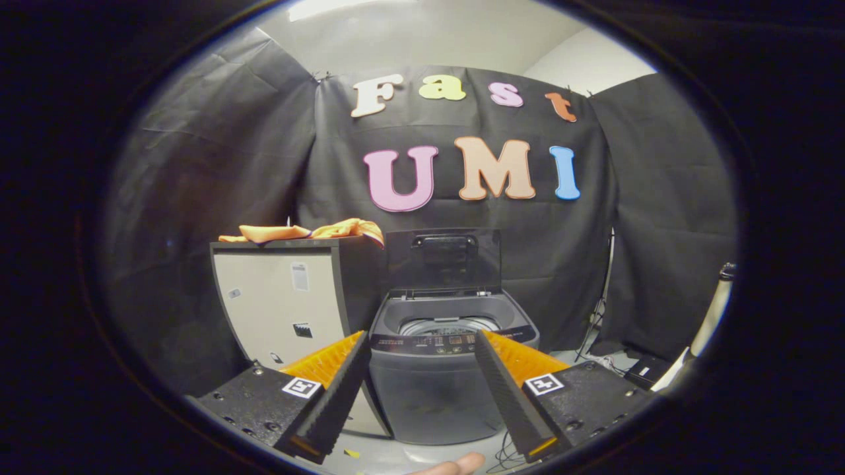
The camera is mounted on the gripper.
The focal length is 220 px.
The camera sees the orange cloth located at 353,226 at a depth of 46 centimeters.
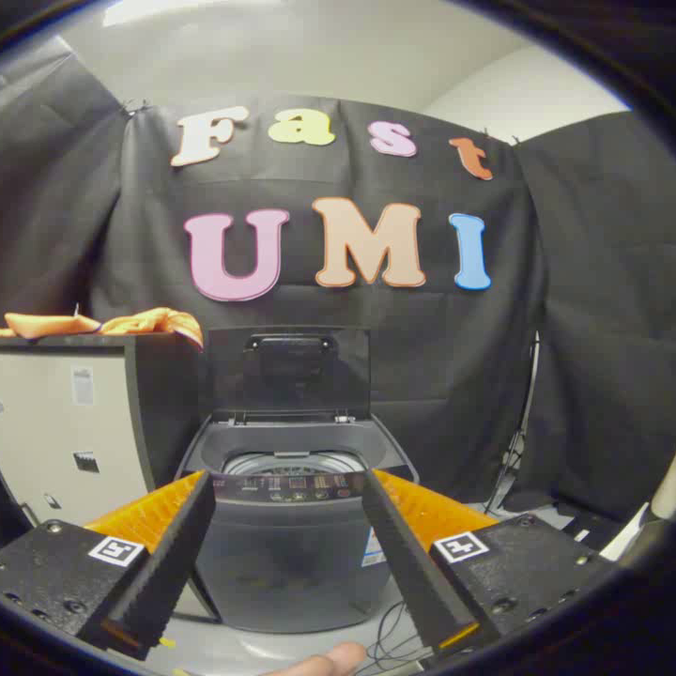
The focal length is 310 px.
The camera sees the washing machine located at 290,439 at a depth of 61 centimeters.
